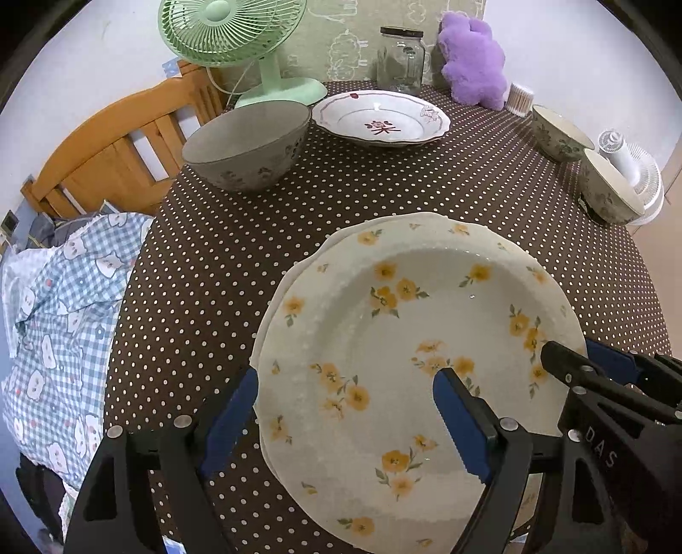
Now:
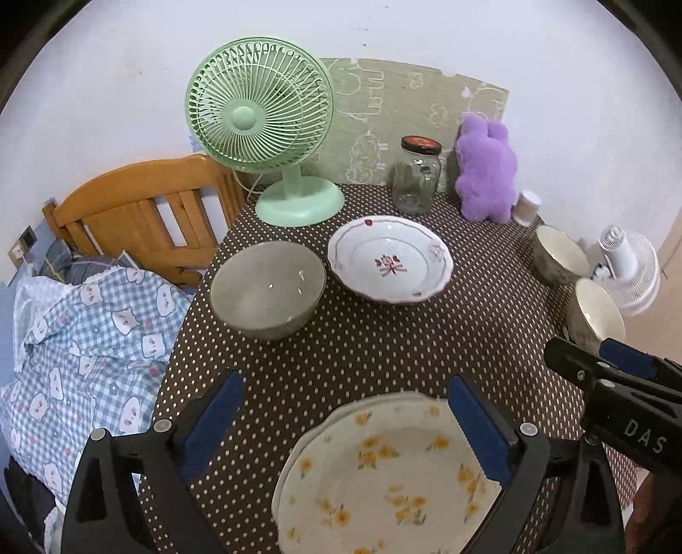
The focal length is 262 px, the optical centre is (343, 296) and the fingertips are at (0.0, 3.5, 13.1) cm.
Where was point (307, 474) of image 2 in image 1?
[296, 321]
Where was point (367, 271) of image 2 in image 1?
[357, 130]
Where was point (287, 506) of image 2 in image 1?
[269, 378]
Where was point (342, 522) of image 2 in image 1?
[357, 404]
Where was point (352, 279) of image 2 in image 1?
[341, 131]
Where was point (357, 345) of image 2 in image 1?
[353, 187]
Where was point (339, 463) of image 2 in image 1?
[344, 303]
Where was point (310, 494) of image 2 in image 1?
[302, 356]
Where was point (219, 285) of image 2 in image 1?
[196, 140]
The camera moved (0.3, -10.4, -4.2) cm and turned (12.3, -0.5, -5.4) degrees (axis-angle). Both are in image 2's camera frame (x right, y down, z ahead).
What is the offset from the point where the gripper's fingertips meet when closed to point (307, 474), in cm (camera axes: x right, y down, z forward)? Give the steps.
Match in image 1: (296, 321)
Lens distortion: too large to triangulate
Depth by eye ≈ 17.6 cm
Right of the camera ≈ -2.9 cm
Down from the camera ≈ 14.4 cm
From the fingertips = (right, down, depth) − fingertips = (-2.9, 14.4, 17.6) − (0.0, 3.5, 13.1) = (-2.9, 10.9, 4.5) cm
Would closing now pinch that exact spot? no
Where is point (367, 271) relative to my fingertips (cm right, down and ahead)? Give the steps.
Match in image 1: (357, 130)
Lens distortion: too large to triangulate
Depth by eye ≈ 36.2 cm
Right of the camera = (x − centre x) × depth ÷ focal length = (367 − 343) × 36.2 ÷ 262 = 3.3 cm
Down from the camera = (y − centre y) × depth ÷ focal length = (271 − 296) × 36.2 ÷ 262 = -3.5 cm
From the fingertips = (right, down, depth) − fingertips = (3.3, -3.5, 36.2) − (0.0, 3.5, 13.1) = (3.3, -7.0, 23.1) cm
Would closing now pinch that exact spot? no
